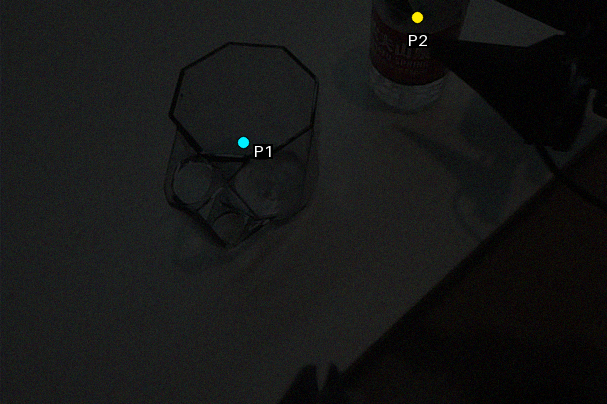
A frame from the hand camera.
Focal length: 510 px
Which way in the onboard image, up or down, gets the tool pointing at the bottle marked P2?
up

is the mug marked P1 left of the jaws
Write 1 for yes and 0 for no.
1

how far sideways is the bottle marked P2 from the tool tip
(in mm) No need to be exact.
right 37mm

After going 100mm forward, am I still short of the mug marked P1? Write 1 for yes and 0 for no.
1

